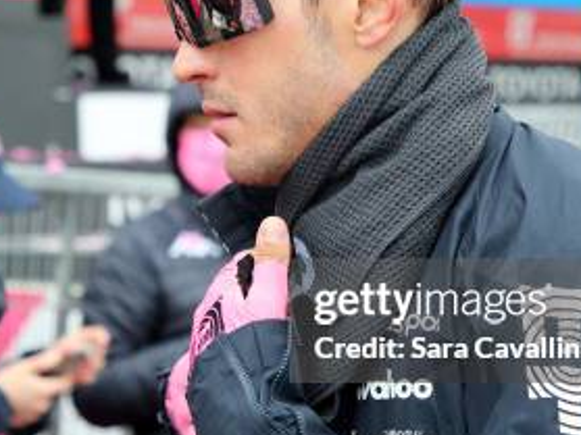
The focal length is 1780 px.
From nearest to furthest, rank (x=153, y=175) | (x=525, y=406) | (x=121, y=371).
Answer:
(x=525, y=406) < (x=121, y=371) < (x=153, y=175)

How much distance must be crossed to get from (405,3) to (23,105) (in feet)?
17.0

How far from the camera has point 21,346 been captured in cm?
577

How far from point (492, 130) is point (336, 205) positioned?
224 millimetres

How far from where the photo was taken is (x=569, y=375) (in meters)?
1.93

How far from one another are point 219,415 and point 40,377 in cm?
186

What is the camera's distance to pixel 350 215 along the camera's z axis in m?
2.06

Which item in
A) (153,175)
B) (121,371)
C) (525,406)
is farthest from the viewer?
(153,175)

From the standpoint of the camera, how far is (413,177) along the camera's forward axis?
2064mm

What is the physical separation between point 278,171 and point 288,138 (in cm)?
5

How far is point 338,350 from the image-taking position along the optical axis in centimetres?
204

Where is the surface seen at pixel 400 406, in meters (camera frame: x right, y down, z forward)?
(0.12, 0.22, 2.04)

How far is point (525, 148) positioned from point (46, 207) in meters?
4.25

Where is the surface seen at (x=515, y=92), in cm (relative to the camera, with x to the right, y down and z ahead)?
(128, -71, 1026)

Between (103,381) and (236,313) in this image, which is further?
(103,381)

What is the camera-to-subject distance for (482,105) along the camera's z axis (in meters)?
2.13

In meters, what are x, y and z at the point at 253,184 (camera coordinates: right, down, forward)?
(-0.05, -0.04, 2.24)

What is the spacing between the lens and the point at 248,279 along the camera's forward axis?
83.6 inches

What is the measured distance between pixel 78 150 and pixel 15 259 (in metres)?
1.37

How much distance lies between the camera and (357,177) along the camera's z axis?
209cm

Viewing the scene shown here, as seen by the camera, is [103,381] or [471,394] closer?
[471,394]

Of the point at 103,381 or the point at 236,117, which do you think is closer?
the point at 236,117

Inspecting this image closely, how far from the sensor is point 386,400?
205 cm
